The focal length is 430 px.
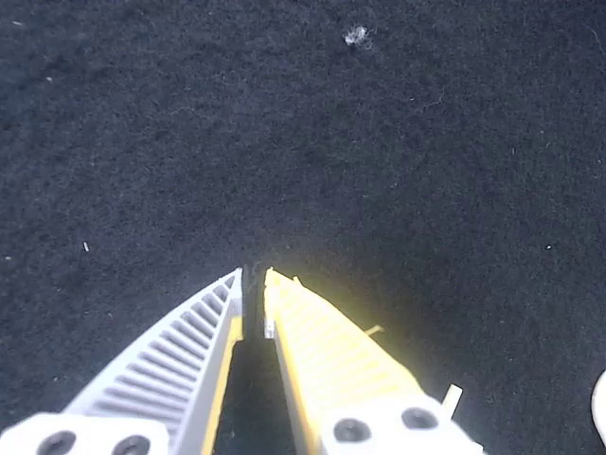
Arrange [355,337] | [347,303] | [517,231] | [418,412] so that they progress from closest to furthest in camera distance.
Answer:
[418,412]
[355,337]
[347,303]
[517,231]

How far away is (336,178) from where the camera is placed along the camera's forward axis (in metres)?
0.162

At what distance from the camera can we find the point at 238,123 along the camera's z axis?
0.499 ft

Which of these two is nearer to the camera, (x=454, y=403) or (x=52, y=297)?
(x=52, y=297)

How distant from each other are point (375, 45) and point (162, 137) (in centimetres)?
8.9

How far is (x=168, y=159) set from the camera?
0.145 metres

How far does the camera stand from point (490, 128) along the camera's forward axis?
0.600 ft

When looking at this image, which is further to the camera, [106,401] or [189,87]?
[189,87]

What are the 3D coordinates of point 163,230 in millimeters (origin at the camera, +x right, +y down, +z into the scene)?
(-43, 3, 144)

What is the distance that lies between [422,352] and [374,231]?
5.1 cm

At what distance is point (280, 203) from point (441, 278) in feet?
0.239

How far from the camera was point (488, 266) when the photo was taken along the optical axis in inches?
7.08

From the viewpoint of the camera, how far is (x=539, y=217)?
188mm

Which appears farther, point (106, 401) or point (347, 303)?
point (347, 303)

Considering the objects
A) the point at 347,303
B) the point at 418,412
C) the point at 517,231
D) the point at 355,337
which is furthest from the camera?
the point at 517,231

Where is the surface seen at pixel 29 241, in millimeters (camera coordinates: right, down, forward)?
(-81, 6, 133)

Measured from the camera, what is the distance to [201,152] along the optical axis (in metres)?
0.148

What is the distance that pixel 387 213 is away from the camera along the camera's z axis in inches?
6.60

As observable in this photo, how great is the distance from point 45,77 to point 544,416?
23.1 cm

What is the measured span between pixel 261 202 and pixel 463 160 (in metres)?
0.087

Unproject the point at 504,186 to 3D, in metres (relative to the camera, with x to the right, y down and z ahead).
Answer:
(0.090, -0.015, 0.184)

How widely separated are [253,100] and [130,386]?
10.4 cm

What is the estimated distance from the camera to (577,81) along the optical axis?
19.8cm
